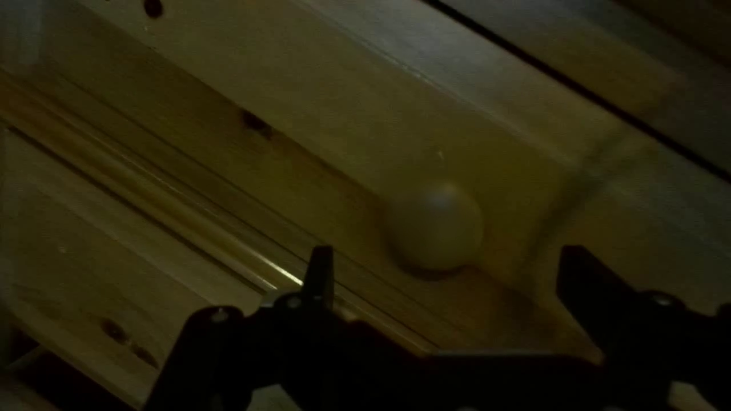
Estimate the real-world distance between the spot at (248, 241) and the round knob at (437, 226). Reply in plain English. Answer: The distance of the spot at (248, 241) from the round knob at (437, 226) is about 4.4 inches.
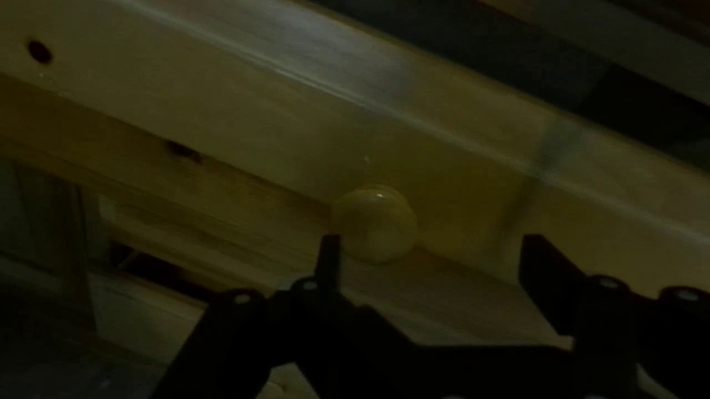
Estimate the real-world distance between the spot at (679, 196) and the wooden knob at (378, 225). Reply in plain English. Answer: The distance of the spot at (679, 196) from the wooden knob at (378, 225) is about 5.5 inches.
